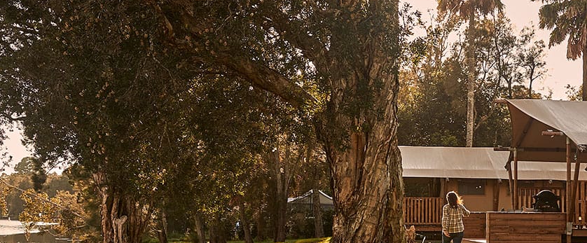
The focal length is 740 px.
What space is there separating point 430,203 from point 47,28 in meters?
16.7

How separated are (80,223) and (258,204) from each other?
24.7ft

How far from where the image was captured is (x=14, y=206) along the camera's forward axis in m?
56.6

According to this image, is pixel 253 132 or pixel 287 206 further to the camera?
pixel 287 206

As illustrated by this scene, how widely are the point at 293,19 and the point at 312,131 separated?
278 cm

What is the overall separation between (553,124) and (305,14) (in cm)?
685

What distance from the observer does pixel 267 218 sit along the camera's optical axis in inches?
1474

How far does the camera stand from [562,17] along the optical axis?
119ft

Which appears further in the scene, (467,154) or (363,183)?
(467,154)

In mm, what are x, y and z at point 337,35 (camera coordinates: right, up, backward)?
(713, 1376, -11795)

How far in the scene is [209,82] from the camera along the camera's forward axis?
538 inches

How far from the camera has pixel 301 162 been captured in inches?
1363

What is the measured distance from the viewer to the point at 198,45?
11760 mm

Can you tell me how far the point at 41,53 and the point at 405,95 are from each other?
27.3 m

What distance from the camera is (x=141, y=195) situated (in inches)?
534

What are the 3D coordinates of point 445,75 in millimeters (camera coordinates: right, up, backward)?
(9429, 2824, -45118)

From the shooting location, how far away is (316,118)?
12.8 metres

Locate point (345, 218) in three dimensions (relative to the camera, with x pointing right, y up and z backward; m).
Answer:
(0.93, -1.69, -12.98)

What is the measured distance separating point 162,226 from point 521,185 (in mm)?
18499

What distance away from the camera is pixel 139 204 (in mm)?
20617

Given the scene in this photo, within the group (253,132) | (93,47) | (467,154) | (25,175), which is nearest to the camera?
(93,47)

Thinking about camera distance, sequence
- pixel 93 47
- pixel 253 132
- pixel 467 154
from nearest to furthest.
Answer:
pixel 93 47, pixel 253 132, pixel 467 154

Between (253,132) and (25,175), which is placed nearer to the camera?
(253,132)
